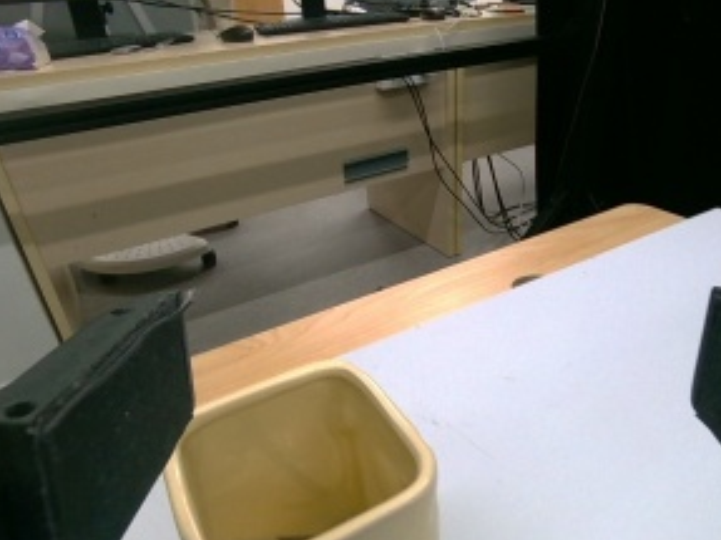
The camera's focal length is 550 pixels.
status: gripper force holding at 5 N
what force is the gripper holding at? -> 5 N
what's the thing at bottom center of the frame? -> a yellowish, square, open-topped container
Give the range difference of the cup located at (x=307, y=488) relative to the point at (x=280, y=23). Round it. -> -1.3 m
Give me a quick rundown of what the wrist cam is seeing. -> A yellowish square container with rounded corners sits close to the camera on a white surface with a wooden edge, with dark gripper jaws at both sides. Behind it is a long desk with keyboards and a mouse on top, and cables hanging down to a grey floor.
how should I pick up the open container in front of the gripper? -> Gently grip opposite outer sides, keep it upright
